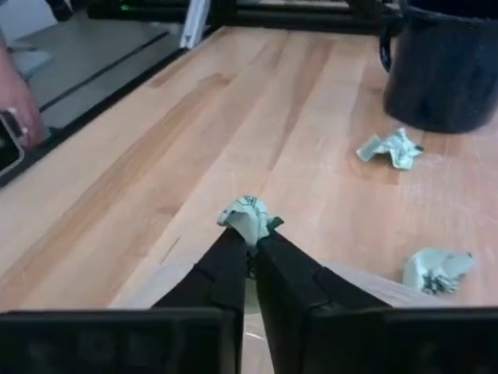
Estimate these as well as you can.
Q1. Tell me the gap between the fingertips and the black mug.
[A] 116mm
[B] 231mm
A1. [B] 231mm

